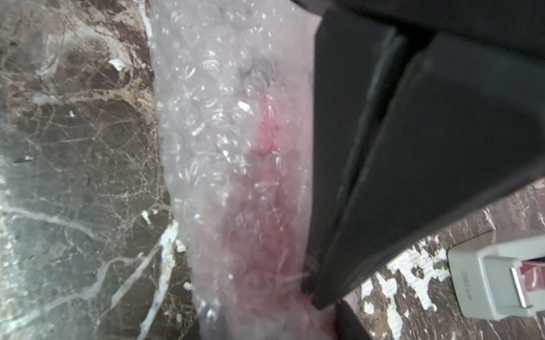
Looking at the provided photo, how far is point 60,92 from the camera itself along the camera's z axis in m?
0.122

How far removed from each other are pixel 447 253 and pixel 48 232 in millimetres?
275

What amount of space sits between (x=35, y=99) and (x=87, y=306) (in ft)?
0.294

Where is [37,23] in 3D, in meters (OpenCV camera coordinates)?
(-0.114, -0.066, 0.124)

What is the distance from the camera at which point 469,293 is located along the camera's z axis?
0.665ft

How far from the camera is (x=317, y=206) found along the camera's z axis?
68 mm

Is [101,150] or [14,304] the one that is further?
[101,150]

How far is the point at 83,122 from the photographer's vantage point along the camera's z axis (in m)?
0.123

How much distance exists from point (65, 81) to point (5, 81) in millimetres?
21

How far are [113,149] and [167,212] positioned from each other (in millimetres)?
39

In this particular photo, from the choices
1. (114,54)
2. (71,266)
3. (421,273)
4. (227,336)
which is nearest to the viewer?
(227,336)

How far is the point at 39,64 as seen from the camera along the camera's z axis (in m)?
0.121

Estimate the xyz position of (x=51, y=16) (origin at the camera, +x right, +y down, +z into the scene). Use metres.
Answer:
(-0.110, -0.071, 0.128)

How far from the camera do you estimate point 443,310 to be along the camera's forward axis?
0.202m

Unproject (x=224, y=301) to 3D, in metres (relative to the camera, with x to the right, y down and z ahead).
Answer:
(-0.018, 0.046, 0.095)

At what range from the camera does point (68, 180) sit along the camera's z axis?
0.115 meters

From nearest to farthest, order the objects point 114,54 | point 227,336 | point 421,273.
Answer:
point 227,336, point 114,54, point 421,273

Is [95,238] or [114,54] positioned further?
[114,54]

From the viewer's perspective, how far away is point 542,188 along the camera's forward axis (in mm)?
342

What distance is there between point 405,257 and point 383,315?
4.7 centimetres

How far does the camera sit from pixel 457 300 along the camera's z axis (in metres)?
0.212

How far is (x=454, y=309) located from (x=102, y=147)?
27.4cm
